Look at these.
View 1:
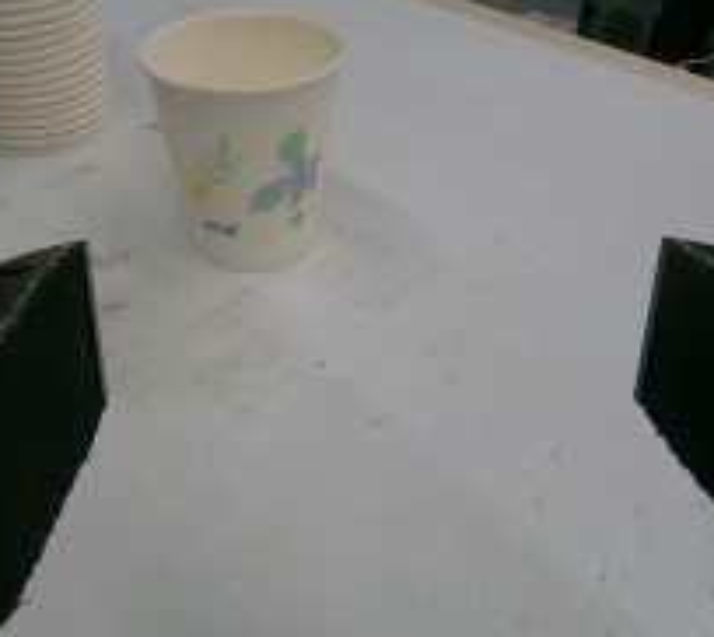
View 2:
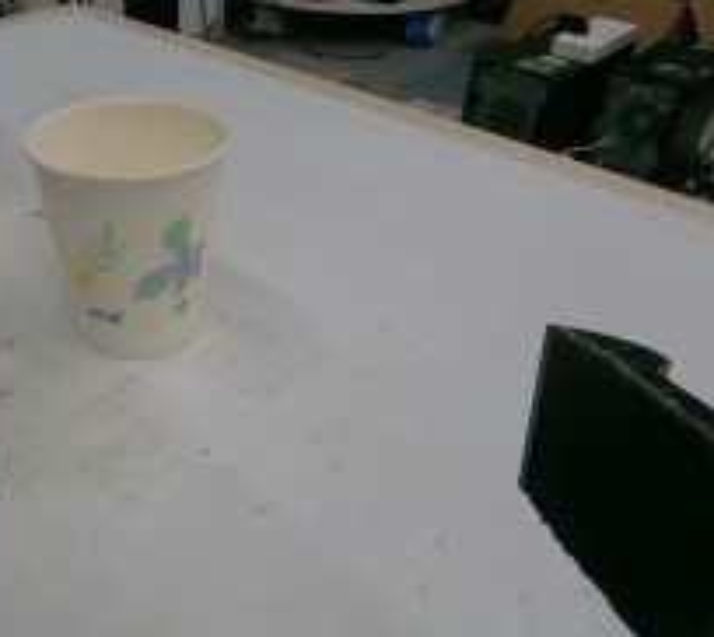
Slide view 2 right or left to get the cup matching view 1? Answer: right
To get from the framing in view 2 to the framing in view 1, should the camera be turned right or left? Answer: left
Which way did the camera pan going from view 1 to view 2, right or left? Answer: right
